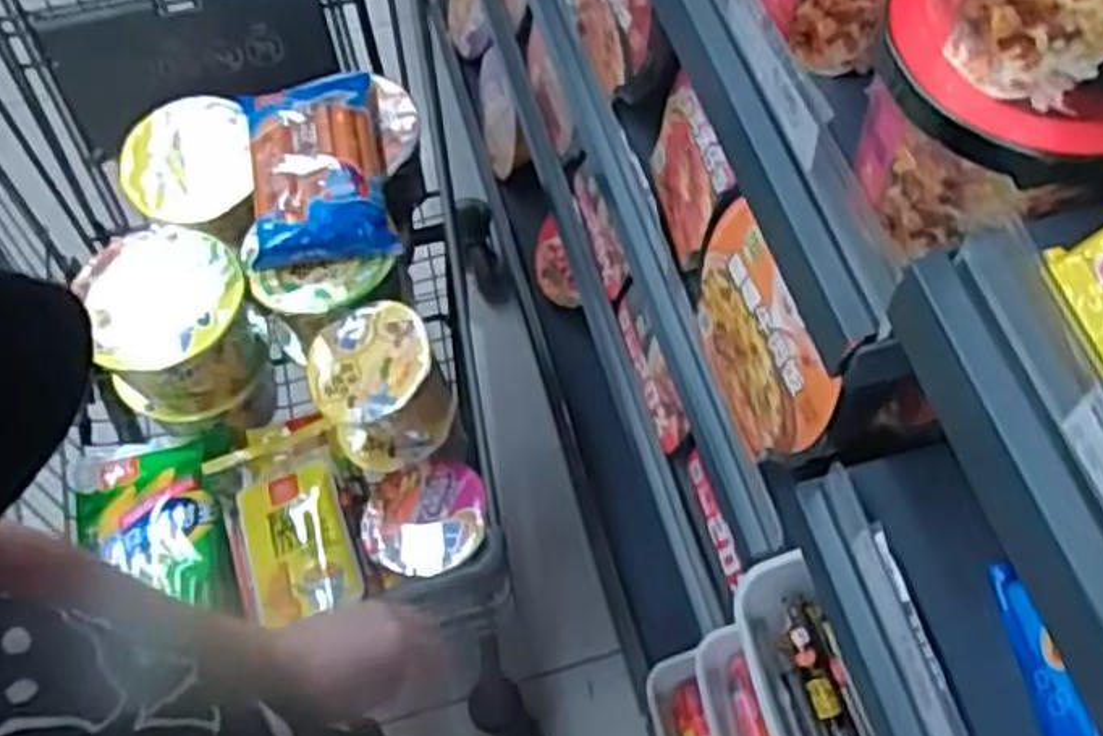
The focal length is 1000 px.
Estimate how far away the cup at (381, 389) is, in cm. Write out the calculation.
Edge pixels: (349, 313), (416, 465)
Real size: about 14.2 cm
Apparent size = sqrt((416 - 349)^2 + (465 - 313)^2) = 166 px
Distance = focal length * real size / apparent size = 1000 * 14.2 / 166 = 85.5 cm
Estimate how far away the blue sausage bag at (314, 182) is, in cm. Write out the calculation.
Edge pixels: (308, 83), (328, 263)
Real size: about 15.9 cm
Apparent size = sqrt((328 - 308)^2 + (263 - 83)^2) = 181 px
Distance = focal length * real size / apparent size = 1000 * 15.9 / 181 = 87.8 cm
